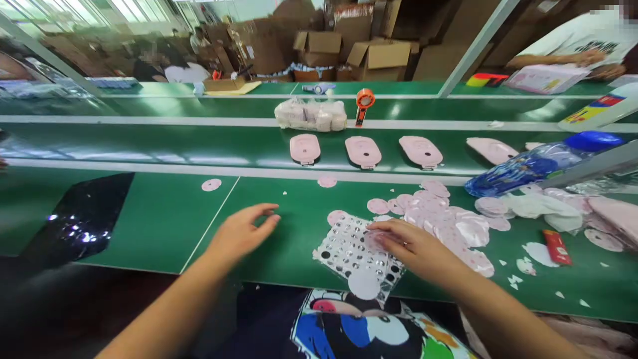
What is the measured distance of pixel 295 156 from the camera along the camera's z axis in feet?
1.60

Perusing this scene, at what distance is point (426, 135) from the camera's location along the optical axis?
1.972ft

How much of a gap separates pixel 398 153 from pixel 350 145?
0.16 m

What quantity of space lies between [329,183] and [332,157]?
14.5 cm

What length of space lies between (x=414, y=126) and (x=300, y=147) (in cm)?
48.2

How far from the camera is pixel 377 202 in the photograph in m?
0.38

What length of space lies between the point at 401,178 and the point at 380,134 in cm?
26.8

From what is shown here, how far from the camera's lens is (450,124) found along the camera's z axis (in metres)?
0.64

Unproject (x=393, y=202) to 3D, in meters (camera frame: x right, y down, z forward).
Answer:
(0.178, 0.070, 0.375)

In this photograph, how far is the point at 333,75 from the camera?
1838mm

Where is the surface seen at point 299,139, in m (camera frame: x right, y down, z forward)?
(-0.067, -0.186, 0.538)

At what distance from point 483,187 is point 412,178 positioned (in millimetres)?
144

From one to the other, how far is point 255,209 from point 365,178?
0.978 ft

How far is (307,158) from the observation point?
478 mm

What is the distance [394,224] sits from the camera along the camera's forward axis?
8.96 inches

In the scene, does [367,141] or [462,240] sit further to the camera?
[367,141]

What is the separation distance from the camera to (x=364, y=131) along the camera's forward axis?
0.61m

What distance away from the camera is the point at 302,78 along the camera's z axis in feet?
5.97

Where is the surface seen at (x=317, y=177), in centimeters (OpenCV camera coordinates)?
(-0.4, -1.1, 43.7)
